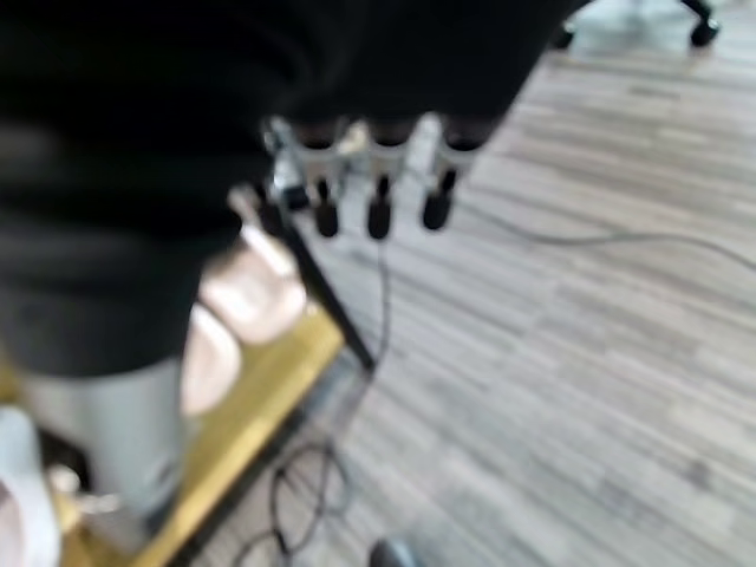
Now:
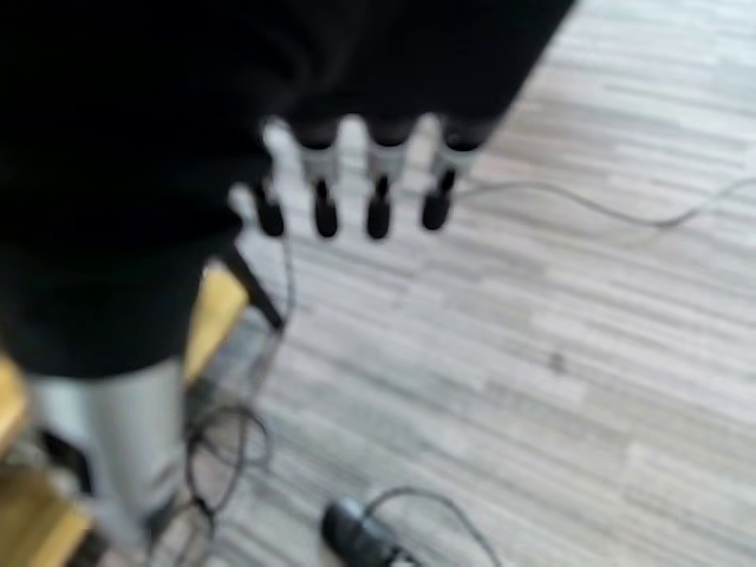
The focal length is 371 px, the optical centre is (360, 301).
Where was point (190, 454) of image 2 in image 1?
[274, 483]
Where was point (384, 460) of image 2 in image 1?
[465, 544]
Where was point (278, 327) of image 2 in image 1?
[368, 369]
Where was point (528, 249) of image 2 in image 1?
[675, 320]
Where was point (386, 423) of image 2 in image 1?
[472, 502]
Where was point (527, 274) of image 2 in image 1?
[670, 352]
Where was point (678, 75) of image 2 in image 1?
out of view
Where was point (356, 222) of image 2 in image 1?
[461, 264]
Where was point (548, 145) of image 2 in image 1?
[714, 189]
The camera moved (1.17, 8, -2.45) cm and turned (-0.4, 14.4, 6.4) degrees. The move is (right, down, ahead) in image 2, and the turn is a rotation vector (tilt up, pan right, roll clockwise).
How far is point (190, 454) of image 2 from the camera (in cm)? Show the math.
Match in image 1: (274, 483)
Lens distortion: small
Without the rotation = (274, 483) rotated by (0.4, -14.4, -6.4) degrees = (192, 511)
Disparity in y = 511 − 454 = 57 px
Pixels from centre = 511 − 301 = 210 px
Depth = (focal length × move down − pixels from centre × move ahead) ÷ disparity = (371 × 8 − 210 × (-2.45)) ÷ 57 = (2968 − (-514.5)) ÷ 57 = 3482.5 ÷ 57 = 61.1 cm
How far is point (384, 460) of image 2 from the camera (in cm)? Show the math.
Match in image 1: (465, 544)
Lens distortion: small
Without the rotation = (465, 544) rotated by (0.4, -14.4, -6.4) degrees = (394, 522)
Disparity in y = 522 − 460 = 62 px
Pixels from centre = 522 − 301 = 221 px
Depth = (focal length × move down − pixels from centre × move ahead) ÷ disparity = (371 × 8 − 221 × (-2.45)) ÷ 62 = (2968 − (-541.45)) ÷ 62 = 3509.45 ÷ 62 = 56.6 cm
